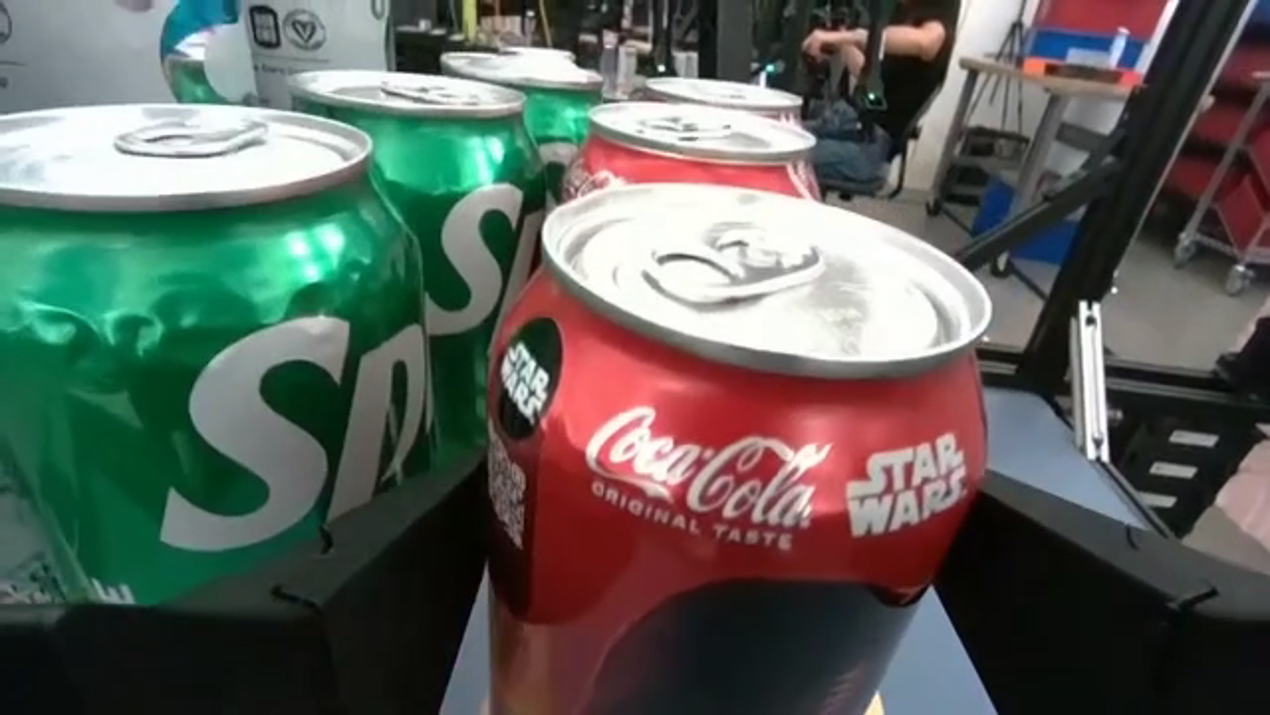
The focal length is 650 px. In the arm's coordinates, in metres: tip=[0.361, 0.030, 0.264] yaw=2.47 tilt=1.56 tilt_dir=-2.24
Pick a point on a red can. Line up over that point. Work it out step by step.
Red can: pixel (739, 429)
Spot straight below the gripper: (700, 476)
Error right in the picture ≈ -0.003 m
Error up in the picture ≈ -0.037 m (as if seen from straight overhead; perspective puts the point's pixel above the landing spot)
Picture right, in the arm's axes = (cos(yaw), sin(yaw)) = (cos(2.47), sin(2.47)) = (-0.783, 0.622)
Picture up, in the arm's axes = (-sin(yaw), cos(yaw)) = (-0.622, -0.783)
Move = error right * picture right + error up * picture up = -0.003 * (-0.783, 0.622) + (-0.037) * (-0.622, -0.783) = (0.025, 0.027) m
New position = tip + move = (0.361, 0.030) + (0.025, 0.027) = (0.386, 0.057) m
Distance to move = sqrt(0.025^2 + 0.027^2) = 0.037 m
Lined up before moving (within 0.02 m)? 0.037 >= 0.02, so no
